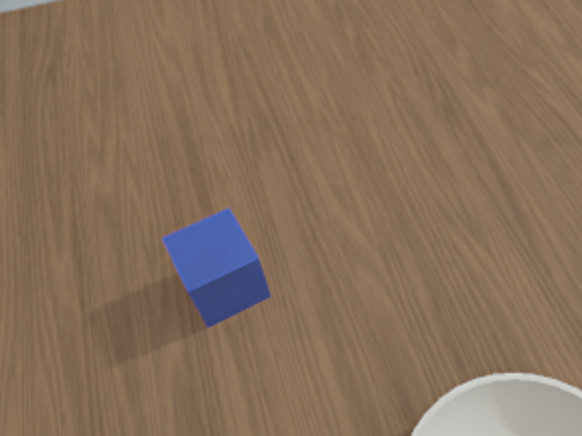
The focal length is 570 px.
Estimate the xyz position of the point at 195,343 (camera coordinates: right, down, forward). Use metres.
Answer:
(-0.048, 0.065, 0.291)

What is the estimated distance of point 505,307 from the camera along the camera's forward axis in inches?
11.02

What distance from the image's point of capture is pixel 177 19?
47.1 centimetres

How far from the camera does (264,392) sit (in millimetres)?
270

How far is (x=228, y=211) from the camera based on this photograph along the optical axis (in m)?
0.295

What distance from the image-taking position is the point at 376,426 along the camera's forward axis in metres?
0.251

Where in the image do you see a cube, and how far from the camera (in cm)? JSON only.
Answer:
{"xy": [217, 266], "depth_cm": 27.5}

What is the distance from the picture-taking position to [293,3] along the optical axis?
0.467m

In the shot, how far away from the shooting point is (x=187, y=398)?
0.897 feet

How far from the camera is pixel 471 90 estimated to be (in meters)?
0.383
